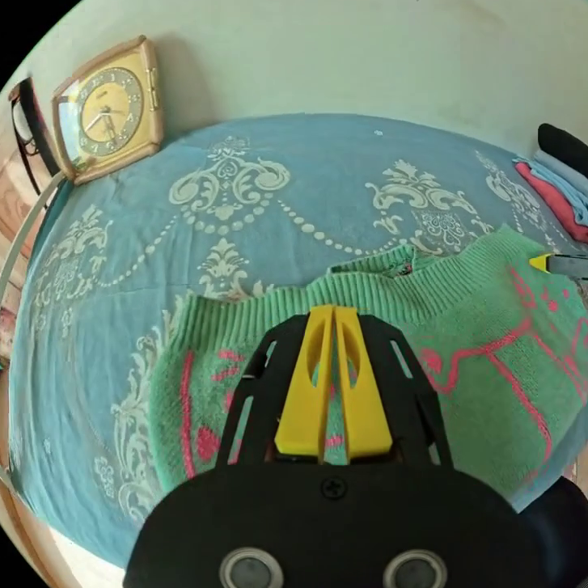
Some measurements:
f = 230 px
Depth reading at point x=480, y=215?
38.2 cm
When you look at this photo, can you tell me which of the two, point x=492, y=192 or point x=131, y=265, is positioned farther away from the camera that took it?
Point x=492, y=192
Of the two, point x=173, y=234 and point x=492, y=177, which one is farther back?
Point x=492, y=177
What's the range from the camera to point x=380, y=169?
43.7 cm
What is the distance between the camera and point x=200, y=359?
23.5 cm
